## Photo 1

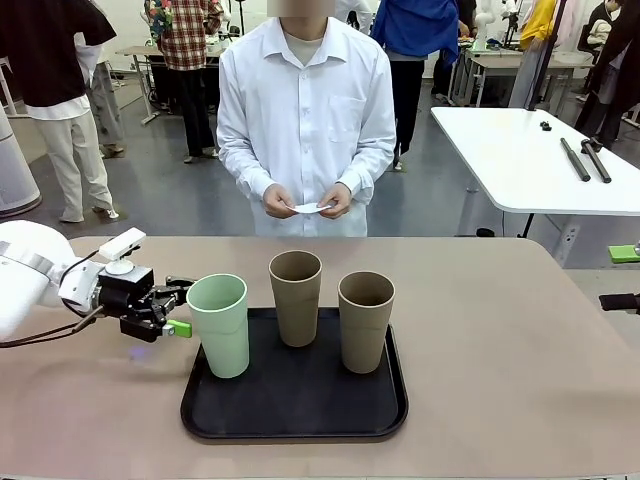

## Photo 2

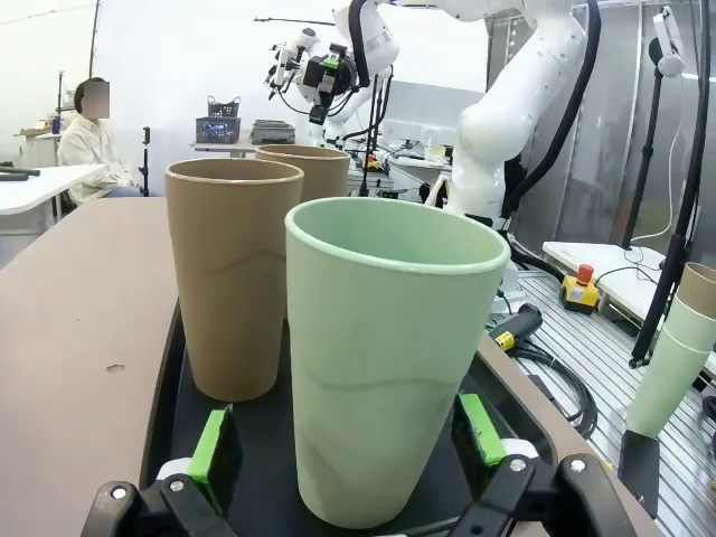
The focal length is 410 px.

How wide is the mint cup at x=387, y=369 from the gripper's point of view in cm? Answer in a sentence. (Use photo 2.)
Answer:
The real-world width of the mint cup at x=387, y=369 is close to 7.2 centimetres.
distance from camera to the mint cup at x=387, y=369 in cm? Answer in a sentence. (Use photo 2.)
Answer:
The distance between the lens and the mint cup at x=387, y=369 is 13.5 centimetres.
